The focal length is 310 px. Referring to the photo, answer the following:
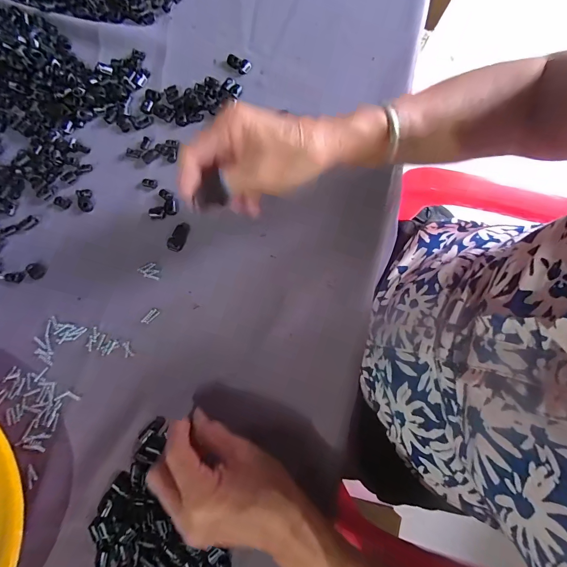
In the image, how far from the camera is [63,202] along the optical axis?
32.7cm

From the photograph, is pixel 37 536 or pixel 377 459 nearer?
pixel 37 536

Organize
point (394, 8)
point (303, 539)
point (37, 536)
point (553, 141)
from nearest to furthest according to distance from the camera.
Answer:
point (303, 539)
point (37, 536)
point (553, 141)
point (394, 8)

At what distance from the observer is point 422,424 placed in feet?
1.005

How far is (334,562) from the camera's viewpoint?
228 mm

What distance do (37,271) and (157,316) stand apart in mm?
129

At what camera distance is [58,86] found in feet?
1.117

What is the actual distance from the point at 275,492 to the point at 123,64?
45.9 cm

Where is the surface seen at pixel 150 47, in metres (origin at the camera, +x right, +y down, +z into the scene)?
(-0.156, -0.276, 0.366)

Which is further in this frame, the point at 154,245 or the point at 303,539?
the point at 154,245

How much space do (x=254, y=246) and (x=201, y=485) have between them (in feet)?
0.686

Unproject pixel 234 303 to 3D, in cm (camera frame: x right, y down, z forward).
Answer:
(-4.9, 2.0, 30.9)

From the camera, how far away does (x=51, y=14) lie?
36.0cm

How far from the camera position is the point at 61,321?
308 mm

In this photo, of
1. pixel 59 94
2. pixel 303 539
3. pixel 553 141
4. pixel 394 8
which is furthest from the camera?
pixel 394 8

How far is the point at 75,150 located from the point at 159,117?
0.316 feet

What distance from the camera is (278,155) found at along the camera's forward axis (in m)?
0.235

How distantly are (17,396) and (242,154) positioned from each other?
304 millimetres

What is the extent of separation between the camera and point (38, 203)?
327 mm

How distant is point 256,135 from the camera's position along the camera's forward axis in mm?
228

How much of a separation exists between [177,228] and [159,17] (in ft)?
0.887

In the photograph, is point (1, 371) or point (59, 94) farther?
point (59, 94)

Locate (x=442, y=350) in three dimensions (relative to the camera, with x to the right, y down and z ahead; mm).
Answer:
(137, 57, 270)
